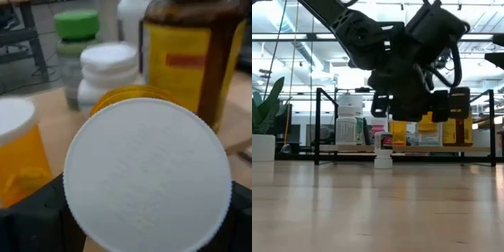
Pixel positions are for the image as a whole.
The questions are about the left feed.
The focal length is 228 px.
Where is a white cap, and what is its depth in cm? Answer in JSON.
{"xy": [146, 174], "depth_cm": 5.9}
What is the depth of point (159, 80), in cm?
16.9
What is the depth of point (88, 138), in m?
0.064
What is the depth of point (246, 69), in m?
0.413
